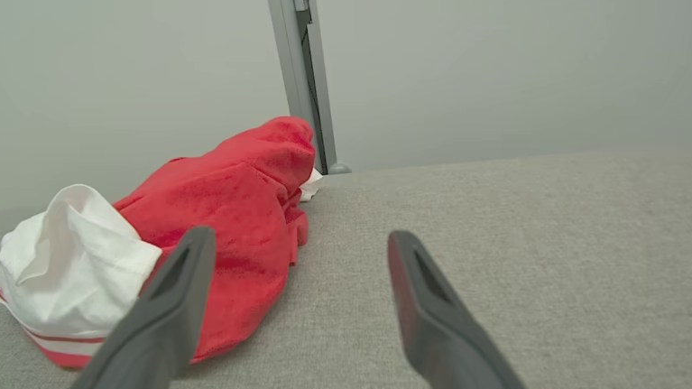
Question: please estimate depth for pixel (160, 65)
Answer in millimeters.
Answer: Roughly 676 millimeters from the viewpoint.

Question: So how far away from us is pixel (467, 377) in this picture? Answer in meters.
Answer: It's 0.070 meters away.

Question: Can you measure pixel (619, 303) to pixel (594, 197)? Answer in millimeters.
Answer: About 122 millimeters.

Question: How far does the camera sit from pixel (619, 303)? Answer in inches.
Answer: About 9.6 inches.

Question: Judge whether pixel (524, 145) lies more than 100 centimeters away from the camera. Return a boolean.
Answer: False

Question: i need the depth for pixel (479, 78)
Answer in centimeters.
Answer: 66.4 centimeters.

